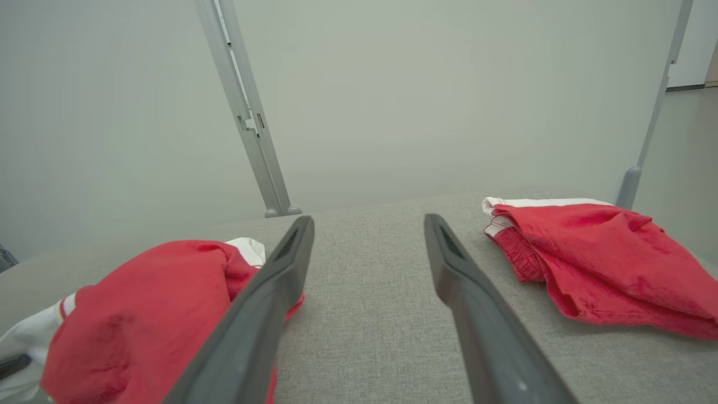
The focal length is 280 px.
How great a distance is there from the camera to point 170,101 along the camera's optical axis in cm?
67.2

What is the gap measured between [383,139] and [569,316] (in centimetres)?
56.3

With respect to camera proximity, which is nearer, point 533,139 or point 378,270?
point 378,270

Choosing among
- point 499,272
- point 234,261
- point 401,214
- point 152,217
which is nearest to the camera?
point 234,261

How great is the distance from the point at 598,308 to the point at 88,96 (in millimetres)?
1038

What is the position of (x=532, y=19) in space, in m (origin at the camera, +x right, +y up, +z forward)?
(0.369, 0.389, 0.578)

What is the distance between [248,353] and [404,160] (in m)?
0.695

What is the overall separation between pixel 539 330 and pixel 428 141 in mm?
546

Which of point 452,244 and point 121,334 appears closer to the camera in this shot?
point 452,244

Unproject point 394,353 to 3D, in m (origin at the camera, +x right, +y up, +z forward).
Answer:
(0.028, -0.122, 0.221)

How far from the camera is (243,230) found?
45.0 cm

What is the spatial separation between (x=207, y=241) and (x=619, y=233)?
34.7cm

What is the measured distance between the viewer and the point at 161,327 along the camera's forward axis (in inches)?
6.10

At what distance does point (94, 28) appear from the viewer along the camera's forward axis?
600mm

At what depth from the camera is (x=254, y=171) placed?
0.753 meters

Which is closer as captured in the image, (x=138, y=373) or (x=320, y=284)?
(x=138, y=373)

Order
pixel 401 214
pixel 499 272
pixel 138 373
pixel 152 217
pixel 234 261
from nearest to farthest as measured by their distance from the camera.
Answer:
1. pixel 138 373
2. pixel 234 261
3. pixel 499 272
4. pixel 401 214
5. pixel 152 217

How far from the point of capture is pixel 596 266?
0.706ft

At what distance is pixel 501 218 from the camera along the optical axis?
0.293 meters

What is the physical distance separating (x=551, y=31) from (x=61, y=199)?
1.389m

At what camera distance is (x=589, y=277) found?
21.8 cm

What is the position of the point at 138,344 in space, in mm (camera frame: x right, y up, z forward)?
(-124, -80, 151)

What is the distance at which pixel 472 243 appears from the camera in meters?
0.327
